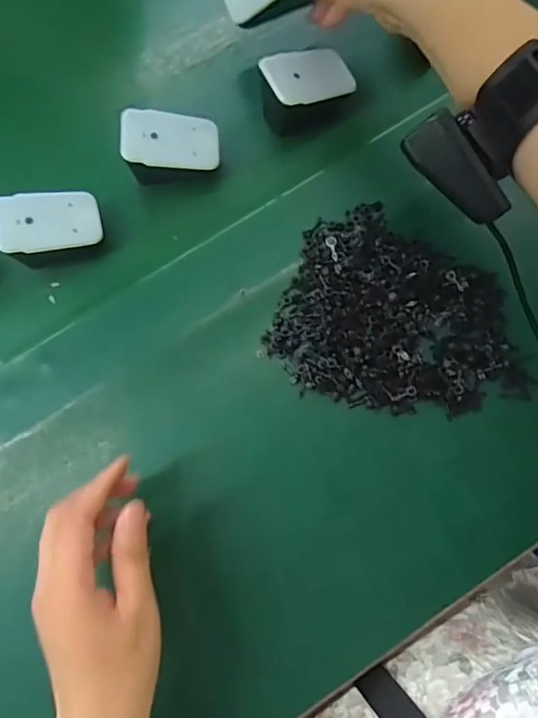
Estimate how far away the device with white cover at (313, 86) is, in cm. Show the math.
Endpoints: (260, 88), (356, 88)
Actual size ≈ 7.4 cm
Size in the image = 356 - 260 = 96 px
Focal length ≈ 500 px
Distance from the camera = focal length · actual size / size in the image = 500 · 7.4 / 96 = 38.5 cm
